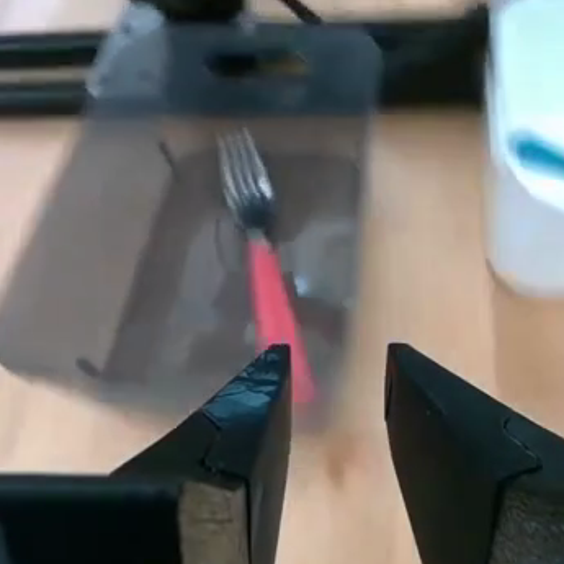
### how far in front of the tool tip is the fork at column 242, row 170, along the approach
0.216 m

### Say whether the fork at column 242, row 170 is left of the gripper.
yep

